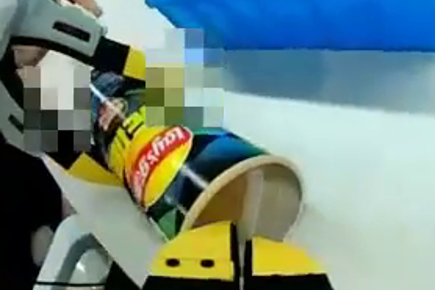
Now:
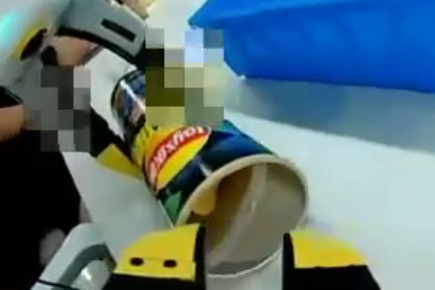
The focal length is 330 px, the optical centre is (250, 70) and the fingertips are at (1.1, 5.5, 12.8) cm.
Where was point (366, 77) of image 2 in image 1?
[328, 40]
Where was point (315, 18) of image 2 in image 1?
out of view
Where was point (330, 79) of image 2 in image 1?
[292, 44]
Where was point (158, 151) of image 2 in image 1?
[139, 163]
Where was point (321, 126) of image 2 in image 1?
[290, 93]
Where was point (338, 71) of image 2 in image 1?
[299, 36]
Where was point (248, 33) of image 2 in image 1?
[204, 6]
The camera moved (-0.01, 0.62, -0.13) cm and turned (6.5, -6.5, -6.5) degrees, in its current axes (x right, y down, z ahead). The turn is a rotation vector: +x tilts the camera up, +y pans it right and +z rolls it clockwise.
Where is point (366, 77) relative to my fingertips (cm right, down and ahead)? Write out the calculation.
Match in image 1: (328, 40)
Lens distortion: too large to triangulate
Estimated depth ≈ 19.7 cm
Right of the camera ≈ 7.3 cm
Down from the camera ≈ 0.4 cm
From the fingertips = (right, down, depth) - fingertips = (7.3, 0.4, 19.7) - (1.1, 5.5, 12.8) = (6.2, -5.1, 6.9) cm
Is that point where the fingertips would close? no
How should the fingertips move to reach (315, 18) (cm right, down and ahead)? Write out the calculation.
Match in image 1: out of view, so can't triangulate
Estimated depth ≈ 17.9 cm
Right of the camera = (x - centre x) · depth / focal length = (315 - 250) · 17.9 / 330 = 3.5 cm
Down from the camera = (y - centre y) · depth / focal length = (18 - 70) · 17.9 / 330 = -2.8 cm
From the fingertips = (right, down, depth) - fingertips = (3.5, -2.8, 17.9) - (1.1, 5.5, 12.8) = (2.4, -8.3, 5.1) cm
Is that point where the fingertips would close? no
